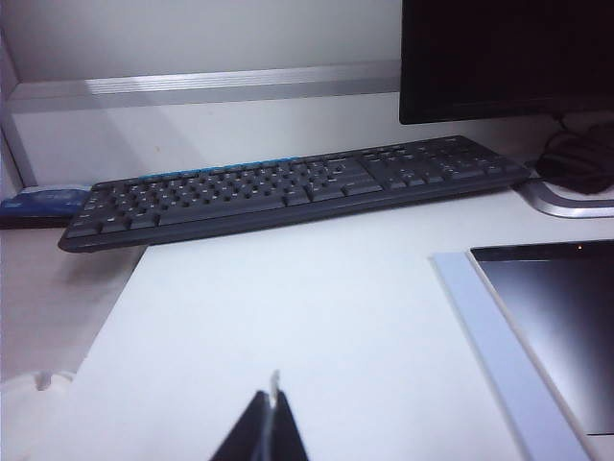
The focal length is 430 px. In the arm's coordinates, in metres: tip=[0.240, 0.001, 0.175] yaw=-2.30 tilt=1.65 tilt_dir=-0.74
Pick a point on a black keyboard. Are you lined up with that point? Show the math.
Black keyboard: at (298, 187)
Going straight down, the gripper lands: below the image
Gap right in the image ≈ -0.011 m
Gap up in the image ≈ 0.332 m
Image right, in the arm's axes = (cos(yaw), sin(yaw)) = (cos(-2.30), sin(-2.30)) = (-0.666, -0.746)
Image up, in the arm's axes = (-sin(yaw), cos(yaw)) = (0.746, -0.666)
Move = gap right × image right + gap up × image up = -0.011 × (-0.666, -0.746) + 0.332 × (0.746, -0.666) = (0.255, -0.213) m
Goal = tip + move = (0.240, 0.001) + (0.255, -0.213) = (0.495, -0.212) m
Distance to move = √(0.255² + (-0.213)²) = 0.332 m
Lined up (within 0.02 m)? 0.332 ≥ 0.02, so no
